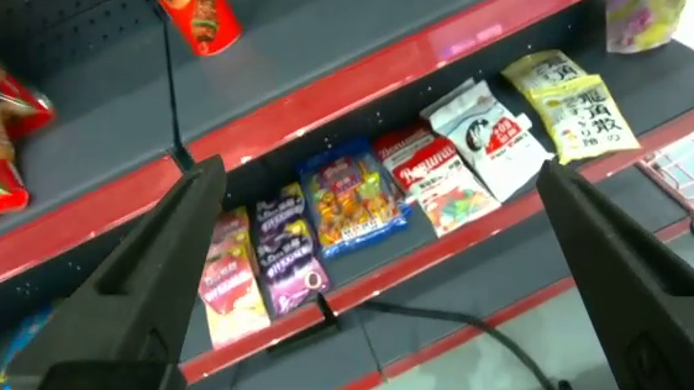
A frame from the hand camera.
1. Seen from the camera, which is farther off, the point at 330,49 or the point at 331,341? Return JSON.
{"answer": "point at 331,341"}
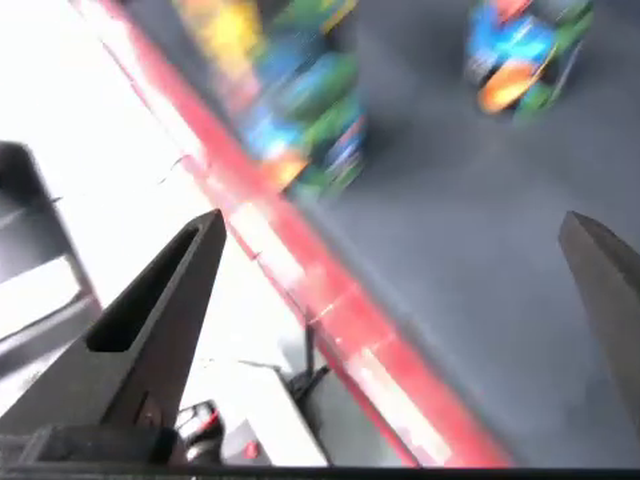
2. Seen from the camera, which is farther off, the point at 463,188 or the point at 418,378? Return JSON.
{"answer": "point at 463,188"}
